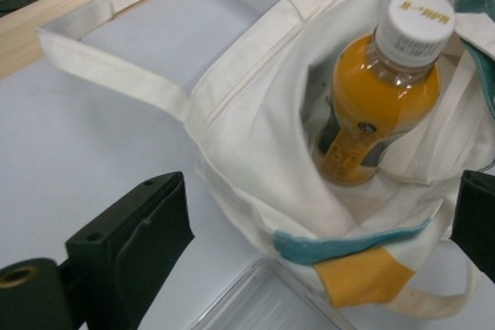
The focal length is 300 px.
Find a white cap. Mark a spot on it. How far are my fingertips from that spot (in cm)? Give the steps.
Where the fingertips would meet: pixel (317, 185), depth ≈ 11.4 cm
White cap: pixel (415, 26), depth ≈ 12.2 cm
Forward = object depth - fingertip depth = 12.2 - 11.4 = 0.8 cm
Right of the fingertips ≈ 4.2 cm
Down from the fingertips ≈ -6.5 cm
Distance = √(forward² + right² + down²) = √(0.8² + 4.2² + (-6.5)²) = 7.8 cm
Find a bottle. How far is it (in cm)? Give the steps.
Pixel: (385, 79)
Edges: (333, 77), (434, 103)
Size in pixels = √((434 - 333)² + (103 - 77)²) = 104 px
True size ≈ 5.5 cm
Distance = focal length · true size / size in pixels = 300 · 5.5 / 104 = 15.9 cm
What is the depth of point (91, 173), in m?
0.25
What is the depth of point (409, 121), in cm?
15.8
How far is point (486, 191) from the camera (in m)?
0.08
